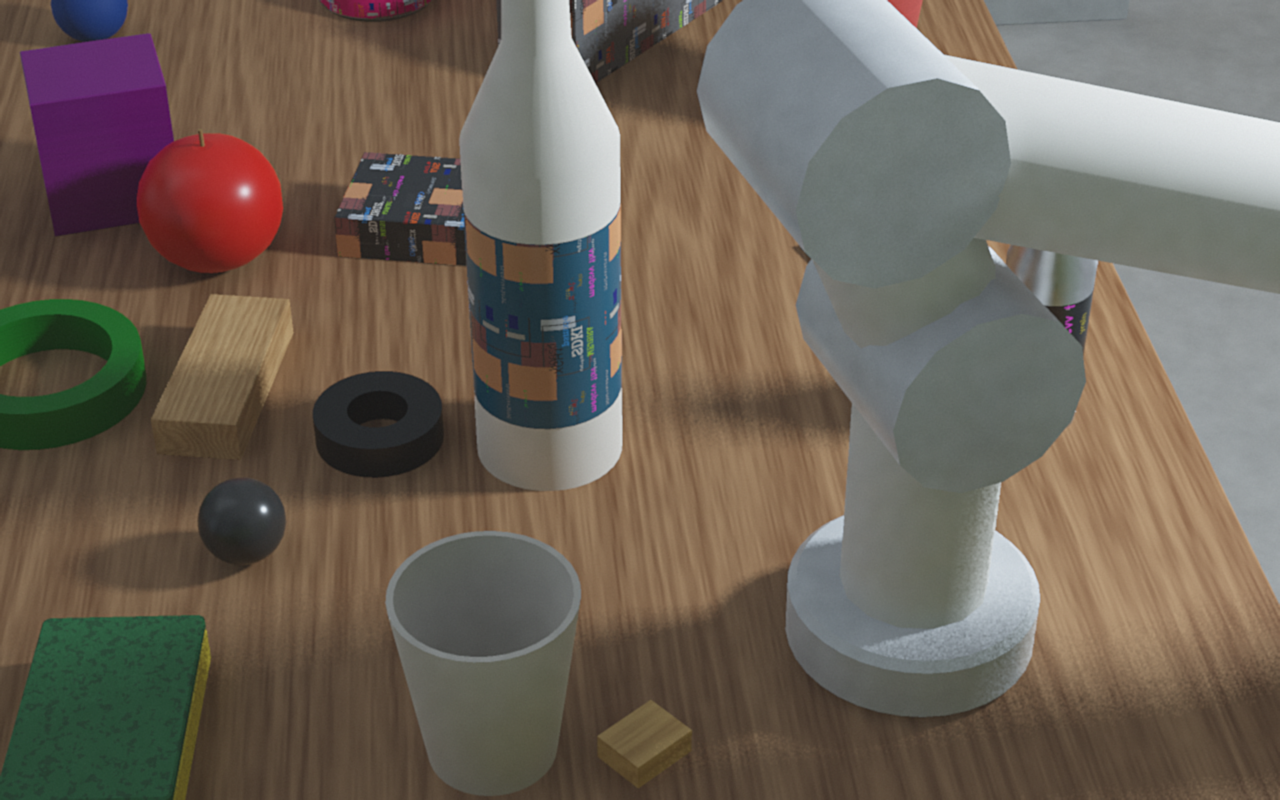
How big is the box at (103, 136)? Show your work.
True size ≈ 11.1 cm
Edge pixels: (88, 42), (118, 225)
Size in the image = √((118 - 88)² + (225 - 42)²) = 185 px
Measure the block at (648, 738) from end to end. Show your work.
True size ≈ 3.6 cm
Edge pixels: (611, 766), (677, 719)
Size in the image = √((677 - 611)² + (766 - 719)²) = 81 px
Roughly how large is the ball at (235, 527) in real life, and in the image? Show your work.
True size ≈ 4.2 cm
Edge pixels: (211, 552), (273, 490)
Size in the image = √((273 - 211)² + (552 - 490)²) = 88 px
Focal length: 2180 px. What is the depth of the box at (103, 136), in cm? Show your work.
Depth = focal length · true size / size in the image = 2180 · 11.1 / 185 = 130.8 cm
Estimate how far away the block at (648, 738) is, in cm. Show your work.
Depth = focal length · true size / size in the image = 2180 · 3.6 / 81 = 96.9 cm
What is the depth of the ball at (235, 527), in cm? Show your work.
Depth = focal length · true size / size in the image = 2180 · 4.2 / 88 = 104.0 cm
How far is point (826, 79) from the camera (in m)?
0.798
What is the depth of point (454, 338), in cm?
122.3
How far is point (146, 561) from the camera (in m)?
1.072
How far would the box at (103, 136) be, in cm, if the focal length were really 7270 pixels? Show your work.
Depth = focal length · true size / size in the image = 7270 · 11.1 / 185 = 436.2 cm
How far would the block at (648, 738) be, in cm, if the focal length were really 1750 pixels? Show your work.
Depth = focal length · true size / size in the image = 1750 · 3.6 / 81 = 77.8 cm
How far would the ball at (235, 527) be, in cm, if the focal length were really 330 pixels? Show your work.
Depth = focal length · true size / size in the image = 330 · 4.2 / 88 = 15.8 cm
